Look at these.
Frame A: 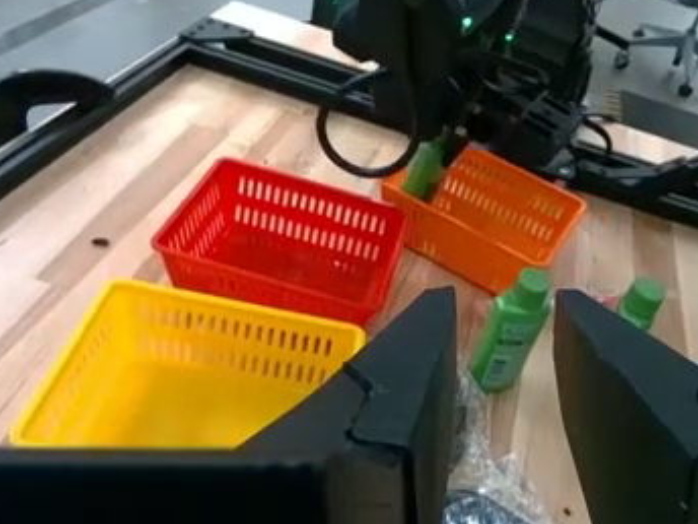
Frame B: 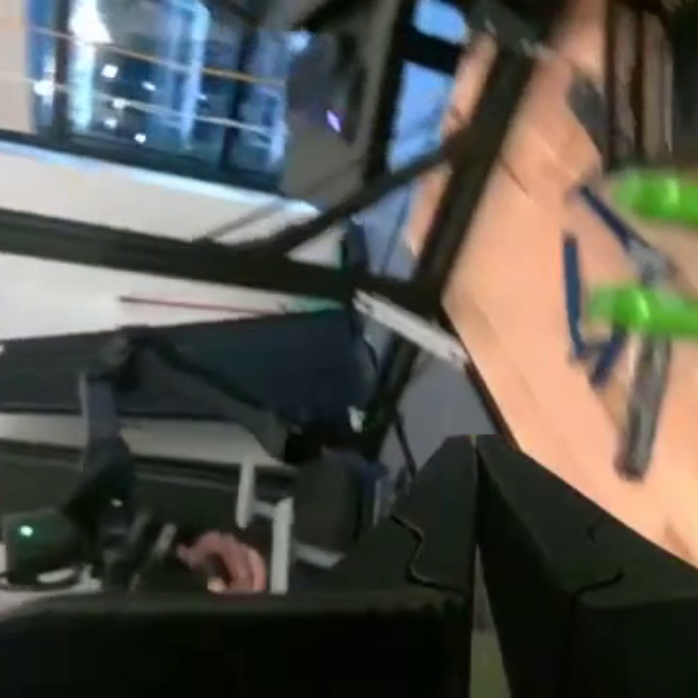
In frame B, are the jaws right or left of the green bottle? Left.
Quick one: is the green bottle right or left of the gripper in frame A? Right.
